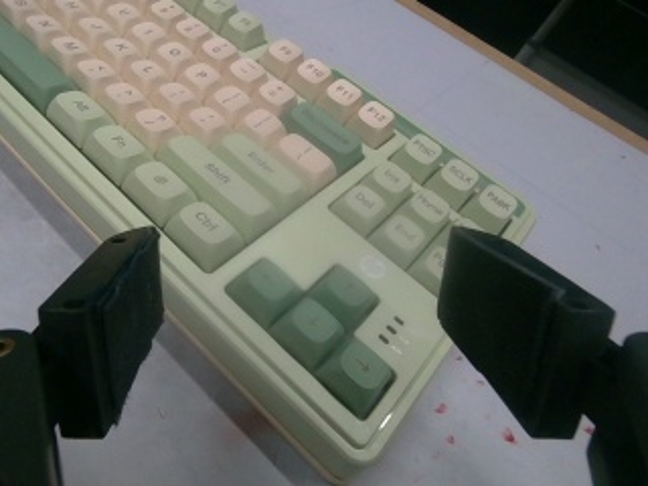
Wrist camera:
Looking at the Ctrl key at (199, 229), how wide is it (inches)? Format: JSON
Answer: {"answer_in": 0.9}
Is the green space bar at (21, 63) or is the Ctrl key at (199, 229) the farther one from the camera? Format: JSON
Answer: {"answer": "green space bar"}
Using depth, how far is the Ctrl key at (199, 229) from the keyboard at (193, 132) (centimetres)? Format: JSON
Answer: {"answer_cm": 5.2}
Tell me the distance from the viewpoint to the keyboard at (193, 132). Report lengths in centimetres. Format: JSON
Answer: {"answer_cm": 17.8}
